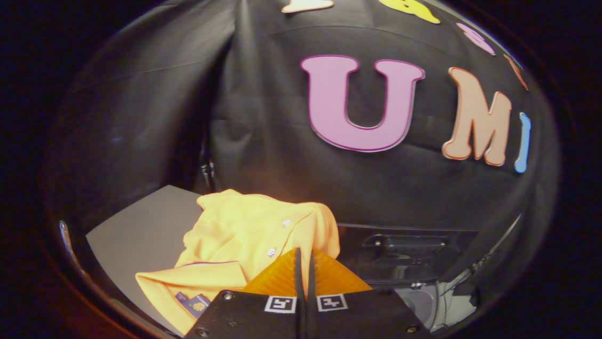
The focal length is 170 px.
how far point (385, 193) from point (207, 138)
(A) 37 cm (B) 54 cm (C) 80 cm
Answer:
B
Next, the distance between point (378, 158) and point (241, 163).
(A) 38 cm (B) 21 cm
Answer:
A
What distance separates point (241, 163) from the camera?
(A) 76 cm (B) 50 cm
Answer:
B
